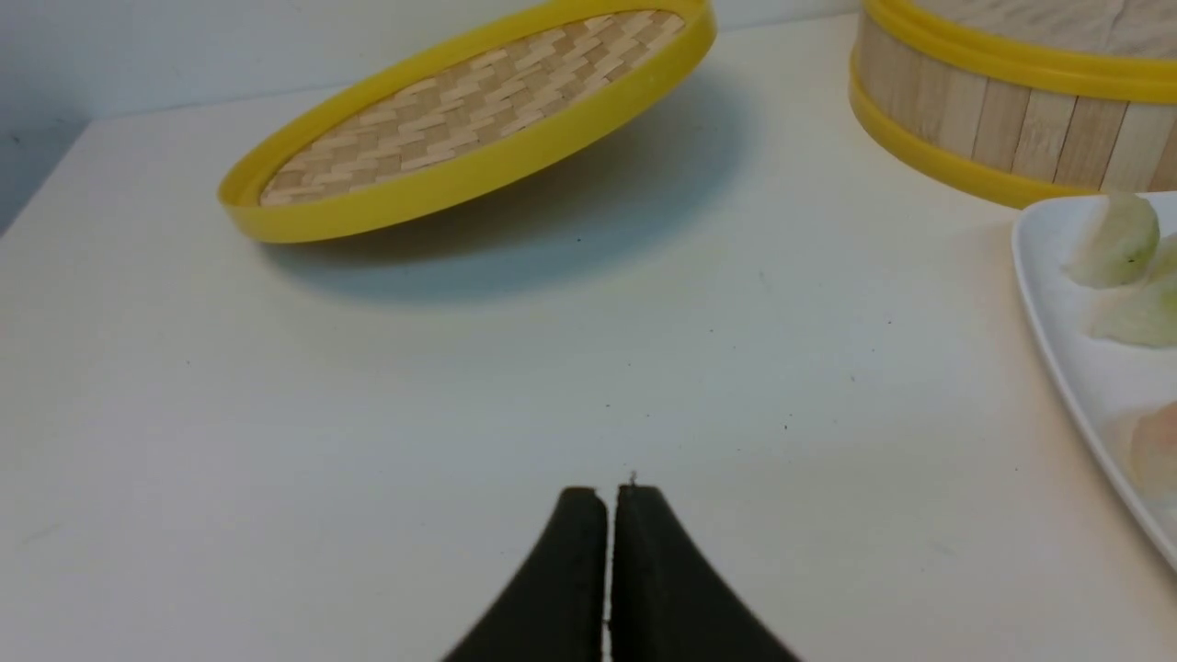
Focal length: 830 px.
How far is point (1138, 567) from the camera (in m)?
0.241
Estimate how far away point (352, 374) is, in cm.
33.5
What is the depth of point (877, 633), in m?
0.235
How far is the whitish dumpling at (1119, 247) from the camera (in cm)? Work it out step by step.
Physical size ≈ 3.9 cm
Edge pixels: (1097, 287), (1145, 201)
Apparent size = √((1145 − 1097)² + (287 − 201)²) = 98 px
Depth = focal length × physical size ÷ apparent size = 830 × 3.9 ÷ 98 = 33.0 cm
